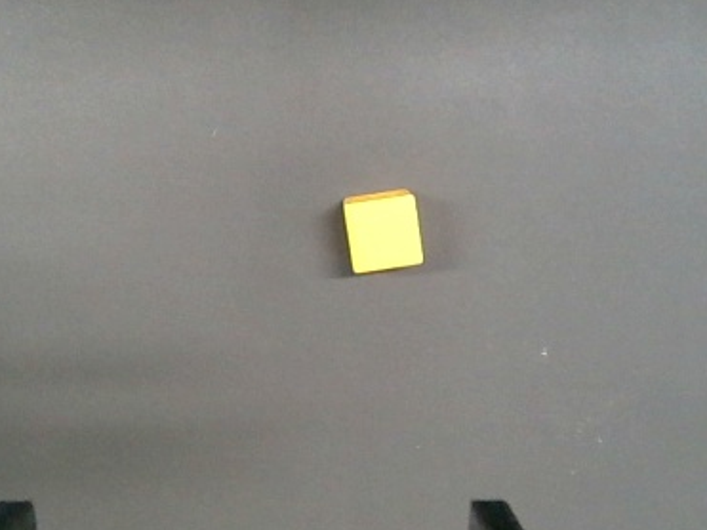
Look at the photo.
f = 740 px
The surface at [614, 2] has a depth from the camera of 555 millimeters.
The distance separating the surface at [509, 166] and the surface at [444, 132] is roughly 56 millimeters.
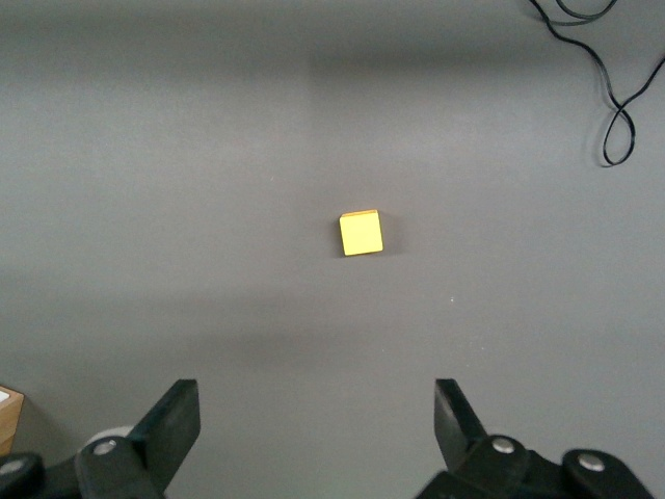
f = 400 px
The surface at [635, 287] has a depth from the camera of 557 millimeters.
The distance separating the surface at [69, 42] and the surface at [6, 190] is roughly 239 millimeters.
